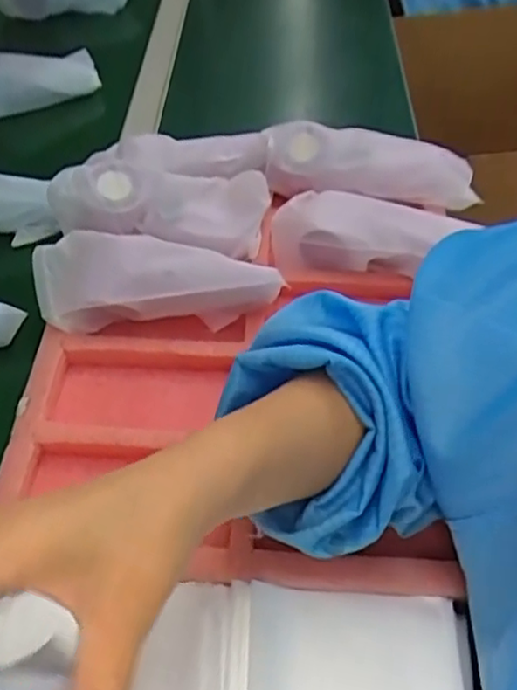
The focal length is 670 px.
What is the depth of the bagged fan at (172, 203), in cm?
58.4
